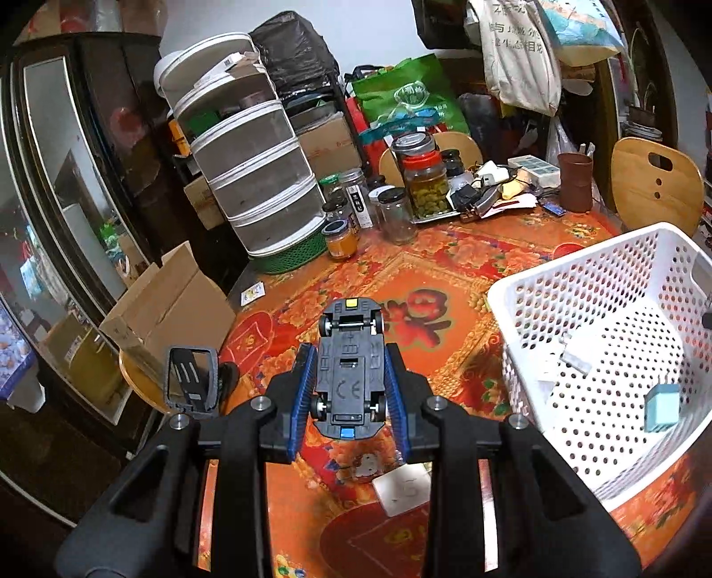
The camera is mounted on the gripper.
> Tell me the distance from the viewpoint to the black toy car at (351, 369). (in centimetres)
11.1
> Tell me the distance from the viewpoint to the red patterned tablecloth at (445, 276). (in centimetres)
44.4
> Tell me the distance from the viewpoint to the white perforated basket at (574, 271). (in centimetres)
20.6
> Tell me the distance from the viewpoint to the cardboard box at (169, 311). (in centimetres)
40.0
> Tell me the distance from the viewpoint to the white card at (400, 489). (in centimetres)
19.2
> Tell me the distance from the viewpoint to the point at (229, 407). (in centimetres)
37.7
